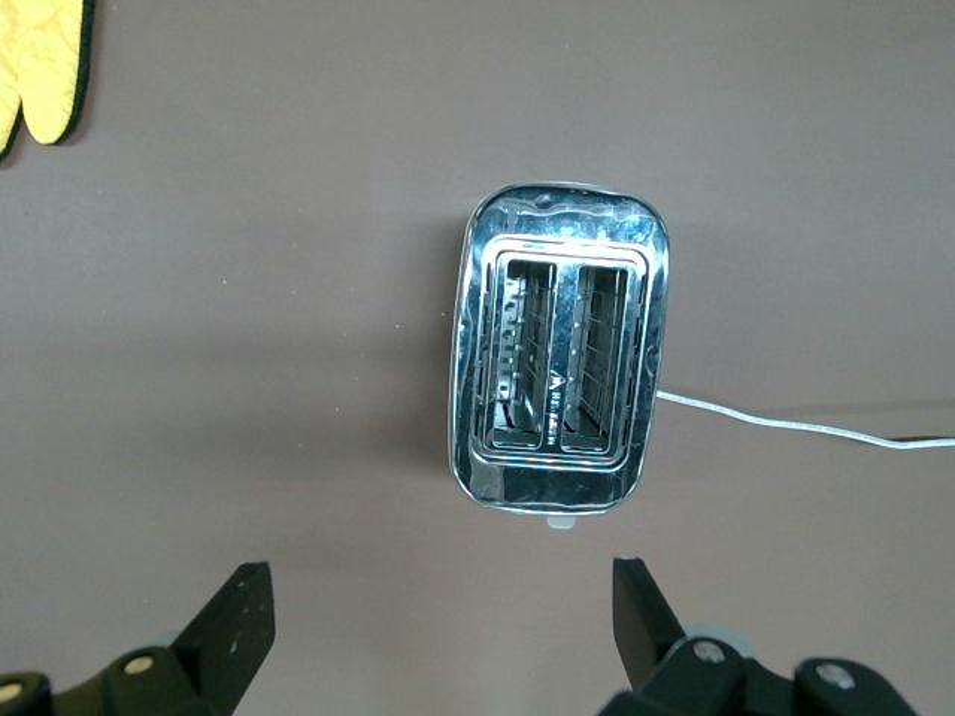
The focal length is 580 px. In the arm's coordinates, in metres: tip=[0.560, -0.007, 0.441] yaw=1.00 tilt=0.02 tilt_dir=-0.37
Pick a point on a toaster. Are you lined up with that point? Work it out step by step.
Toaster: pixel (563, 369)
Going straight down, the gripper lands at: (461, 394)
Offset right in the picture ≈ 0.075 m
Offset up in the picture ≈ 0.018 m
Picture right, in the arm's axes = (cos(yaw), sin(yaw)) = (cos(1.00), sin(1.00)) = (0.540, 0.841)
Picture up, in the arm's axes = (-sin(yaw), cos(yaw)) = (-0.841, 0.540)
Move = offset right * picture right + offset up * picture up = 0.075 * (0.540, 0.841) + 0.018 * (-0.841, 0.540) = (0.025, 0.073) m
Target = tip + move = (0.560, -0.007) + (0.025, 0.073) = (0.585, 0.066) m
Distance to move = sqrt(0.025^2 + 0.073^2) = 0.077 m
Lined up (within 0.02 m)? 0.077 >= 0.02, so no
